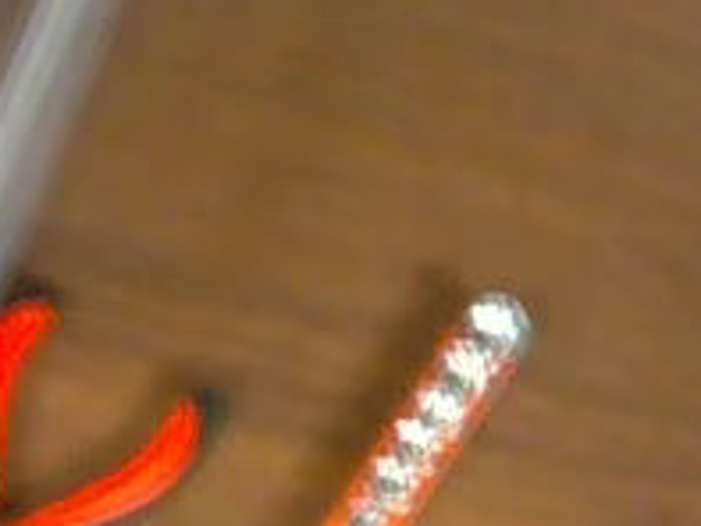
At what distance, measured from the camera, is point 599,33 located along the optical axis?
0.408 metres

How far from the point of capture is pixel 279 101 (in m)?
0.381

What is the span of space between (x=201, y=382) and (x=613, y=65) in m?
0.174

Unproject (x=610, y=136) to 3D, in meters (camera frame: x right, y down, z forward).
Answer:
(0.081, -0.039, 0.394)

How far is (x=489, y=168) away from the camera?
383 mm

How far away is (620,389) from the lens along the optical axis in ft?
1.190

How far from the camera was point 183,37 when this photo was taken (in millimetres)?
384

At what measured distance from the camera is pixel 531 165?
1.267ft

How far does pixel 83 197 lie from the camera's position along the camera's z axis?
35.8 centimetres

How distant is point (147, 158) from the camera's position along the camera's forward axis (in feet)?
1.201

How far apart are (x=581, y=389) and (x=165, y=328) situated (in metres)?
0.127

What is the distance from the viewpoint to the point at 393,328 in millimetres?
358

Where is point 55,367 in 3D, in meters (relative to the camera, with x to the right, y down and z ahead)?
(-0.088, 0.031, 0.336)

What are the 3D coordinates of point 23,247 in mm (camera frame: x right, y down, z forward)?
(-101, -5, 349)
